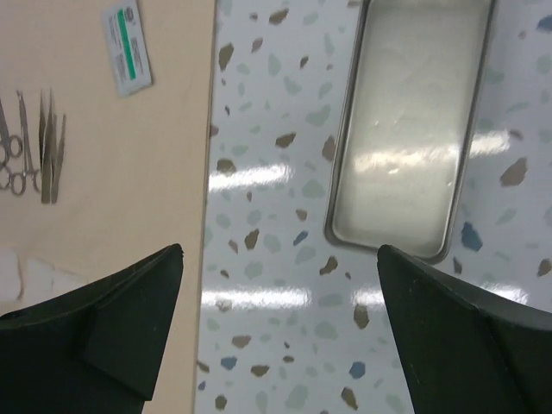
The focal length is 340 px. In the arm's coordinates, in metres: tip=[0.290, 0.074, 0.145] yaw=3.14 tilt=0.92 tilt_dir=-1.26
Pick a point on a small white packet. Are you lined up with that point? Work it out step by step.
Small white packet: at (122, 17)
Spot straight below the gripper: (344, 231)
Gap right in the picture ≈ -0.224 m
Gap up in the picture ≈ 0.213 m
Picture right, in the arm's axes = (cos(yaw), sin(yaw)) = (cos(3.14), sin(3.14)) = (-1.000, 0.002)
Picture up, in the arm's axes = (-sin(yaw), cos(yaw)) = (-0.002, -1.000)
Move = gap right * picture right + gap up * picture up = -0.224 * (-1.000, 0.002) + 0.213 * (-0.002, -1.000) = (0.224, -0.213) m
Target = tip + move = (0.290, 0.074) + (0.224, -0.213) = (0.514, -0.139) m
Distance to move = sqrt(0.224^2 + (-0.213)^2) = 0.309 m
Lined up (within 0.02 m)? 0.309 >= 0.02, so no
